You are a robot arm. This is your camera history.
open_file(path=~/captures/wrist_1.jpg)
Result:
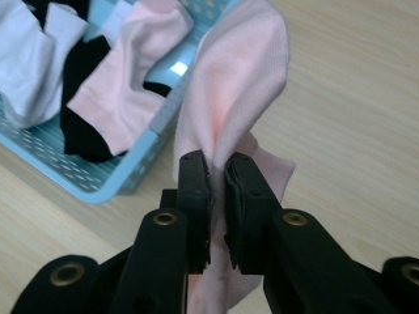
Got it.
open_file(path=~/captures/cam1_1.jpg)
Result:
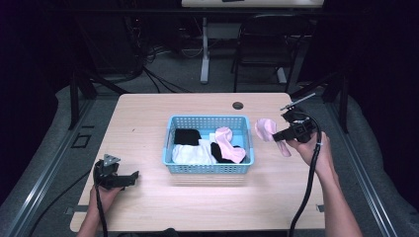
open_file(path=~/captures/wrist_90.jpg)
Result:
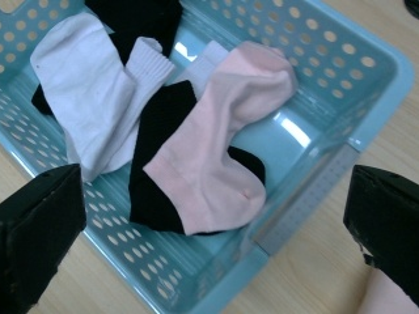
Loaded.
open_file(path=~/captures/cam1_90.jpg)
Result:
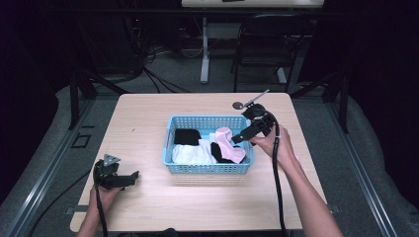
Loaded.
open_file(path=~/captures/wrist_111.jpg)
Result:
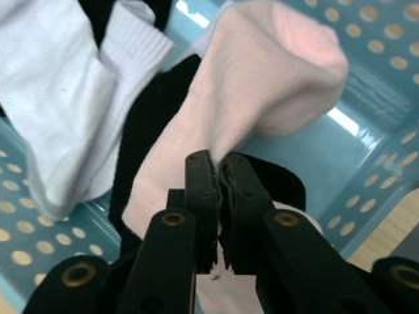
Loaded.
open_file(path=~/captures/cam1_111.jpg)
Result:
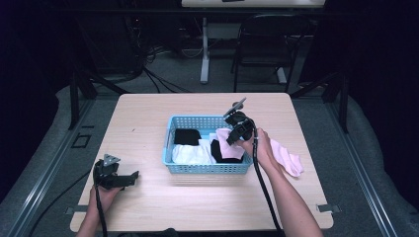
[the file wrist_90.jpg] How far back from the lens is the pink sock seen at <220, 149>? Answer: 22.1 cm
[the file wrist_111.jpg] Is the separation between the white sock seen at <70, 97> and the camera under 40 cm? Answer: yes
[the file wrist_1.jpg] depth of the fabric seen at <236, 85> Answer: 11.0 cm
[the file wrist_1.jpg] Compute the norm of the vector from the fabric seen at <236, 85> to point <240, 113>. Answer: 1.5 cm
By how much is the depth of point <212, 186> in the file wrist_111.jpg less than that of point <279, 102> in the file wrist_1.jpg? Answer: 19.8 cm
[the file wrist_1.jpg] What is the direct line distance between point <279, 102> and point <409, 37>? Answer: 14.1 cm
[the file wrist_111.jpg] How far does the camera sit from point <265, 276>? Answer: 7.5 cm
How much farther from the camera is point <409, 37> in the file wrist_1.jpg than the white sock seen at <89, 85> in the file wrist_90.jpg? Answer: 4.4 cm
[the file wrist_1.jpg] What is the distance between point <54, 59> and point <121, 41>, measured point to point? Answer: 6.7 cm
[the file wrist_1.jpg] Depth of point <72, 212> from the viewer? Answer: 26.7 cm
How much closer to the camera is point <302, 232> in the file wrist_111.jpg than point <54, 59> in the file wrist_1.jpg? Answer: 19.9 cm
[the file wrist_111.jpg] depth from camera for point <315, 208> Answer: 17.9 cm
